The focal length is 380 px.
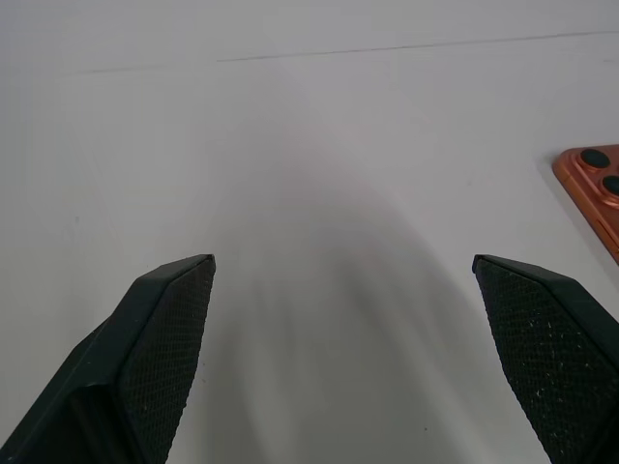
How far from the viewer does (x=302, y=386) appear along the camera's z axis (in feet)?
0.435

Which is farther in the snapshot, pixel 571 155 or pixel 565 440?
pixel 571 155

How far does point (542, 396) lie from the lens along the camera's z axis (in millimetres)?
73

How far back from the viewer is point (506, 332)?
87mm

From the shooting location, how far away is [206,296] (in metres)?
0.098

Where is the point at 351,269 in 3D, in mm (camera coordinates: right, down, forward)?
(18, 15, 160)

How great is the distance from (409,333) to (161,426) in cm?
10.0

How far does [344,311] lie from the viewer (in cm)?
14.9

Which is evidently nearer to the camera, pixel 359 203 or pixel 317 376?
pixel 317 376

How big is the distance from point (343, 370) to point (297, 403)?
0.065 feet

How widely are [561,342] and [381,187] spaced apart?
0.127 meters

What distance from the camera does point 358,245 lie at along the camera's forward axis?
0.167 meters

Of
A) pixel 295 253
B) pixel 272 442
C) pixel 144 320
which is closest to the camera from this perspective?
pixel 144 320

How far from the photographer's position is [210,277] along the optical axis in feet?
0.331

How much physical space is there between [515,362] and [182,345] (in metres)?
0.071

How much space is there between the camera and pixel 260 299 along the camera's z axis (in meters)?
0.151

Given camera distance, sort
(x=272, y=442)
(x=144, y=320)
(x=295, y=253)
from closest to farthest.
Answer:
(x=144, y=320) < (x=272, y=442) < (x=295, y=253)

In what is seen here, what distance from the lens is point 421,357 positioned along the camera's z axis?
137 millimetres

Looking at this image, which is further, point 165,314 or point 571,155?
point 571,155

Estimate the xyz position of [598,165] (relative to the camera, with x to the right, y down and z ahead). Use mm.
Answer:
(140, -33, 183)

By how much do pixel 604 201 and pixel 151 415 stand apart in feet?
0.660

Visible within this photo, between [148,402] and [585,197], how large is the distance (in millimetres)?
199

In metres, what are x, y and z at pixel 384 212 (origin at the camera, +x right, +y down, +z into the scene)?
(0.035, -0.010, 0.177)
